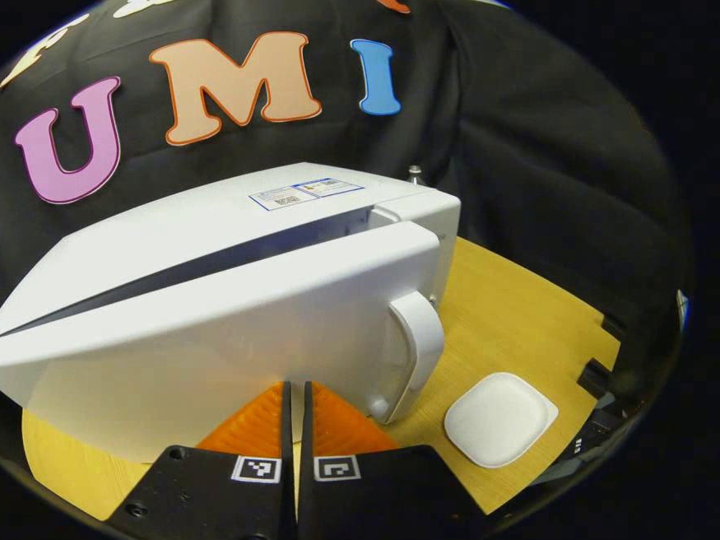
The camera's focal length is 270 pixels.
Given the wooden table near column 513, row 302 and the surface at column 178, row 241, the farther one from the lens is the wooden table near column 513, row 302.
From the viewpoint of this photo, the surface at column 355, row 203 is 7.6 in away.
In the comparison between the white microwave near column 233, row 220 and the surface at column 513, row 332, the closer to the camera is the white microwave near column 233, row 220.
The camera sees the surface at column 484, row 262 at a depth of 23.3 in.
